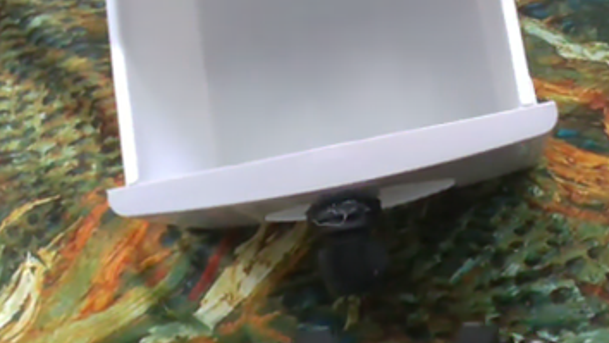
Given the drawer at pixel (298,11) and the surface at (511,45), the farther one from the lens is the drawer at pixel (298,11).
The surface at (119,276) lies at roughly 39.1 cm from the camera.
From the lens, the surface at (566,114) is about 35.6 cm away.
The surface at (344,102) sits 37.8 cm from the camera.
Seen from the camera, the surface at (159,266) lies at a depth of 38.8 cm.
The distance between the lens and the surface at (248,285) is 37.6 cm.
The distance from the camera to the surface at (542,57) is 36.4 cm.
